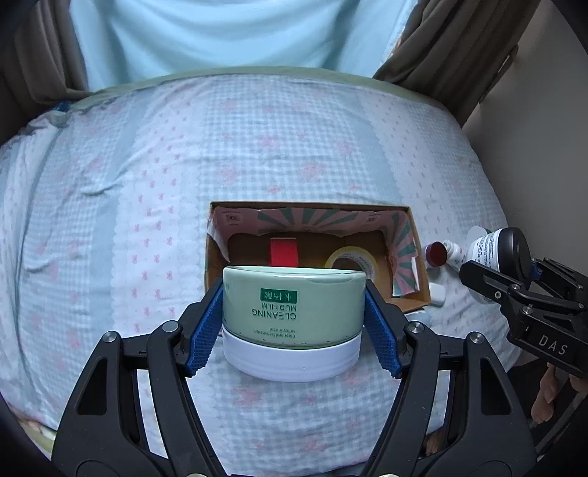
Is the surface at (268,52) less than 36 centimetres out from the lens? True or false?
False.
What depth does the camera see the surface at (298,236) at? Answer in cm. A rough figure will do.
Approx. 39 centimetres.
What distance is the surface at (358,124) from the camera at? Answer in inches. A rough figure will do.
Approx. 21 inches.
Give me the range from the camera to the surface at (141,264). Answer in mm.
Approx. 320 millimetres.
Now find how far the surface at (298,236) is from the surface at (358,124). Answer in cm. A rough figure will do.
Approx. 35 centimetres.
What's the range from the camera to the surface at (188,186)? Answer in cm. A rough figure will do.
Approx. 39 centimetres.
